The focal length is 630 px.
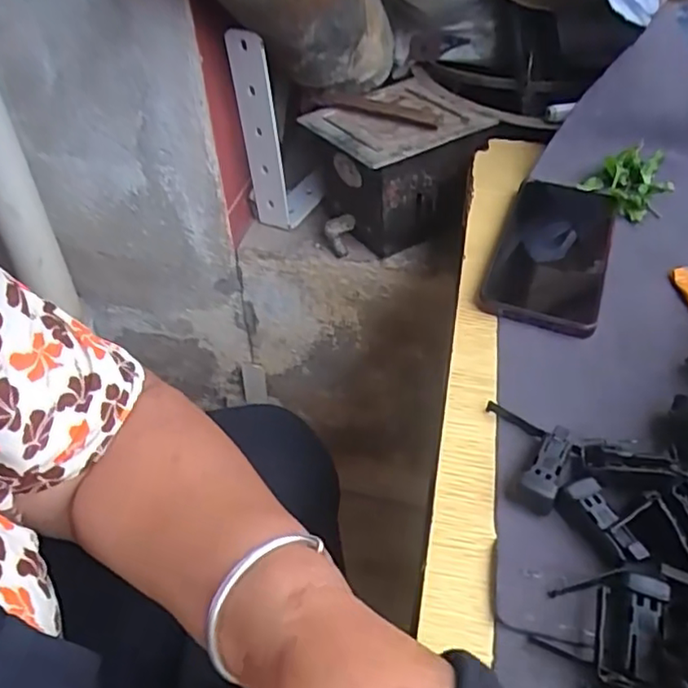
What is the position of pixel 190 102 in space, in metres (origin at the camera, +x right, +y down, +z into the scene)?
(-0.131, -0.206, 0.541)

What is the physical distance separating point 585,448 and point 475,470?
0.06 m

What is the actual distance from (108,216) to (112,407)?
381mm

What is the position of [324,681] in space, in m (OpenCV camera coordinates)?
(-0.006, 0.102, 0.192)

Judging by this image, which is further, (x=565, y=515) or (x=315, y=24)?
(x=315, y=24)

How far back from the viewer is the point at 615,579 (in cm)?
28.5

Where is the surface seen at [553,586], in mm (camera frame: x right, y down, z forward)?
(96, 111, 290)

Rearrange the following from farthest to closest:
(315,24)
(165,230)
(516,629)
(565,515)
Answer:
1. (165,230)
2. (315,24)
3. (565,515)
4. (516,629)

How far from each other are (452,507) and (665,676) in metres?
0.11

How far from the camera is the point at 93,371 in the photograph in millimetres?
310

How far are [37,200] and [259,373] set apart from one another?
0.976ft

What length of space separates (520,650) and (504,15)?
0.58 meters

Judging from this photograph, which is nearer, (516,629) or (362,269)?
(516,629)

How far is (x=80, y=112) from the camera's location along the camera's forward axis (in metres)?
0.57

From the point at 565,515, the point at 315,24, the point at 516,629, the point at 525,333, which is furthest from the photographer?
the point at 315,24

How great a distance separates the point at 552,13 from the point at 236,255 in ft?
1.27

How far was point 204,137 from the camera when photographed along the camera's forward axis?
22.11 inches

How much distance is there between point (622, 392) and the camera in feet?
1.28

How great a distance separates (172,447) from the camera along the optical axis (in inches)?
12.03

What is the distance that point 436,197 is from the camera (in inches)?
24.06

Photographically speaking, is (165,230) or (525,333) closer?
(525,333)

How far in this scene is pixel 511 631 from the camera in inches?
10.94

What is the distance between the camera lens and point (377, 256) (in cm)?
62.5
